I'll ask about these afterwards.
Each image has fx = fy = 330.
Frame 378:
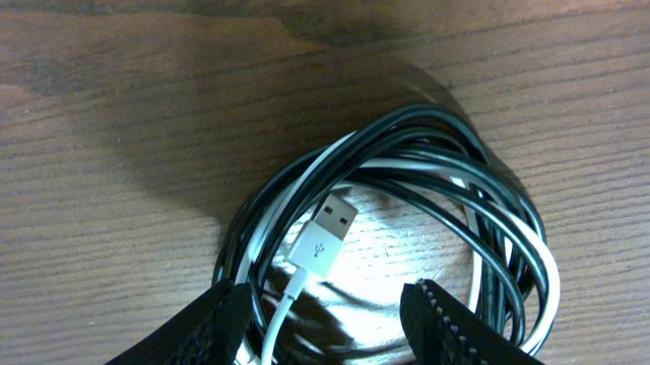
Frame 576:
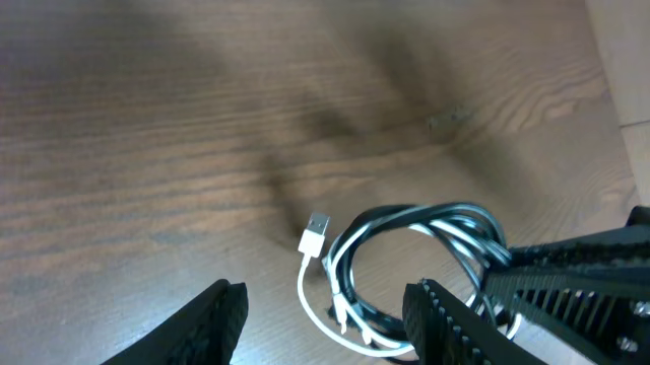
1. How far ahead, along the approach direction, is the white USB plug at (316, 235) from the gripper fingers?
5.3 inches
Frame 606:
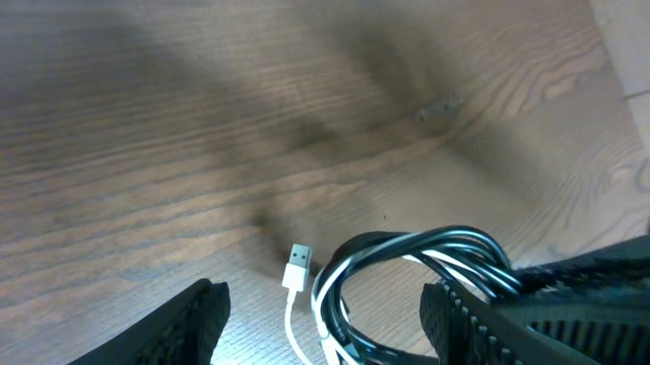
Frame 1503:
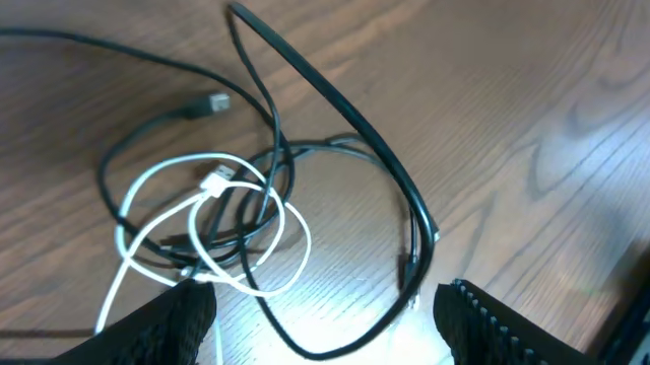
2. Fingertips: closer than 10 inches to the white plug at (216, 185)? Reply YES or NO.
YES
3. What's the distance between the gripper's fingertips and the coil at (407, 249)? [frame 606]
2.4 inches
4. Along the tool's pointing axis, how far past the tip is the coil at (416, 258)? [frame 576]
8.5 inches
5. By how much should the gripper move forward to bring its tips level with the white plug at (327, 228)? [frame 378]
0.5 inches
